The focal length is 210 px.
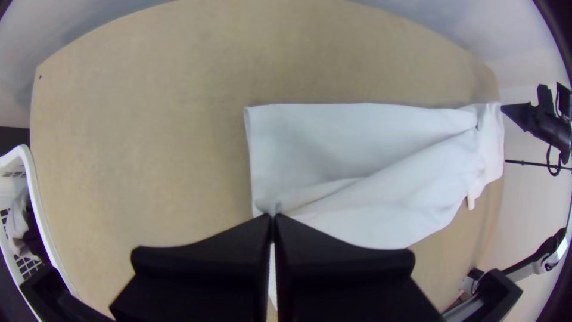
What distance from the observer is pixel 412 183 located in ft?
0.731

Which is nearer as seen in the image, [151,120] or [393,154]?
[151,120]

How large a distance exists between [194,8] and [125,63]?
0.330 feet

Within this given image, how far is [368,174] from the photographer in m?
0.218

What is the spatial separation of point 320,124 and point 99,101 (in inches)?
9.83

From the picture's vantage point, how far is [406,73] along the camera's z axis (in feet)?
0.755

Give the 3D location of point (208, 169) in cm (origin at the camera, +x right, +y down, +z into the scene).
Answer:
(-6.1, 0.5, 19.3)

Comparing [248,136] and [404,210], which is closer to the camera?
[248,136]

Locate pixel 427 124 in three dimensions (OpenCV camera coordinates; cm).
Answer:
(21.9, -5.7, 22.4)

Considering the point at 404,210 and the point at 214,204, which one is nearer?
the point at 214,204

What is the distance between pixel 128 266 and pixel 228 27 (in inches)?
11.82

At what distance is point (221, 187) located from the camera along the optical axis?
7.73 inches

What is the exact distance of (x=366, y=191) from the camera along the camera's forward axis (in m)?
0.216

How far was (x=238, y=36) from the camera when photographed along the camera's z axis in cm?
18.7

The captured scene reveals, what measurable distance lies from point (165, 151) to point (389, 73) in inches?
11.40

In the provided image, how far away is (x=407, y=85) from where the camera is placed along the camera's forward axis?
0.231 m

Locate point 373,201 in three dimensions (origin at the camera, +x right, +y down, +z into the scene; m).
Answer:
(0.120, 0.044, 0.219)

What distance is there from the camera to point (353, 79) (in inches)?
8.44

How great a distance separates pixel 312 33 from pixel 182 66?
0.492 ft

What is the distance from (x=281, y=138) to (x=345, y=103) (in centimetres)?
8.6

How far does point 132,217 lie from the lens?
18.0 cm
